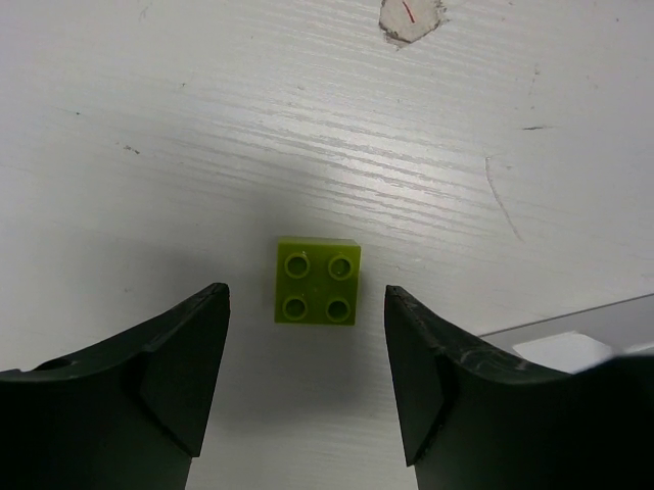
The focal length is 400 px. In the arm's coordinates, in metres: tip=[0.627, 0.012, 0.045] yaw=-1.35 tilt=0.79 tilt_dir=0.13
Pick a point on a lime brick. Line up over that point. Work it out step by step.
Lime brick: pixel (317, 293)
Spot straight below the gripper: (304, 292)
Error right in the picture ≈ 0.005 m
Error up in the picture ≈ -0.001 m
Picture right, in the arm's axes = (cos(yaw), sin(yaw)) = (cos(-1.35), sin(-1.35)) = (0.219, -0.976)
Picture up, in the arm's axes = (-sin(yaw), cos(yaw)) = (0.976, 0.219)
Move = error right * picture right + error up * picture up = 0.005 * (0.219, -0.976) + (-0.001) * (0.976, 0.219) = (0.000, -0.005) m
Goal = tip + move = (0.627, 0.012) + (0.000, -0.005) = (0.627, 0.007) m
Distance to move = sqrt(0.000^2 + (-0.005)^2) = 0.005 m
Lined up to begin with (within 0.02 m)? 0.005 < 0.02, so yes
